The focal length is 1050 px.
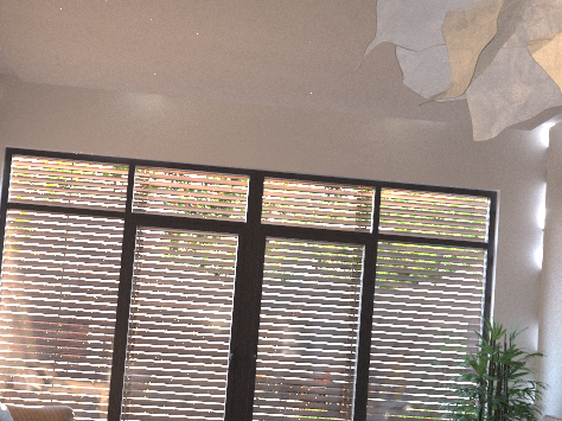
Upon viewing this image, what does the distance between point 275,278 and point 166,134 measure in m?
1.65

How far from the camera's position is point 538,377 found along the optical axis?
9.56 meters

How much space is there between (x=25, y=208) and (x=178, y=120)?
1.59 metres

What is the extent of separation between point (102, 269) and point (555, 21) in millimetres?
8366

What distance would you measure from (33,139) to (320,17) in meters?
3.70

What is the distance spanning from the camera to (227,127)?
31.7 ft

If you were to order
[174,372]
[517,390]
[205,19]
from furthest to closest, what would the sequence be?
1. [174,372]
2. [517,390]
3. [205,19]

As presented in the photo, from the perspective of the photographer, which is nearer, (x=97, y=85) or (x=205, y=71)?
(x=205, y=71)

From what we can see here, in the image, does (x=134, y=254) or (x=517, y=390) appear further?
(x=134, y=254)

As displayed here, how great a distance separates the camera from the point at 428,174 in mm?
9781

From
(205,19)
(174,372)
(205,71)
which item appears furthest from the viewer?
(174,372)

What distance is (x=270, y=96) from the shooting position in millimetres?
9026

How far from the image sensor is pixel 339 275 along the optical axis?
384 inches

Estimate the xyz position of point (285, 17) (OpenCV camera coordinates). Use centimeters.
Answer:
(3, -124, 684)

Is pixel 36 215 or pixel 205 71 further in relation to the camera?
pixel 36 215

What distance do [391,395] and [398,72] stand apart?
325 centimetres

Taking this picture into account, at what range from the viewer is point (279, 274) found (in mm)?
9709

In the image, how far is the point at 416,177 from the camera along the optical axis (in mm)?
9766

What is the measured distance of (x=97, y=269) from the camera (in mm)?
9560

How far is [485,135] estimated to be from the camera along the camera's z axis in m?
1.57

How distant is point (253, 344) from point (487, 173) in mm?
2713

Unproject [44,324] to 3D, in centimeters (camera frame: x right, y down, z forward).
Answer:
(-213, 103, 946)

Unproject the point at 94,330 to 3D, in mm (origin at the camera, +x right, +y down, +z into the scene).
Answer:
(-1688, 1085, 9493)
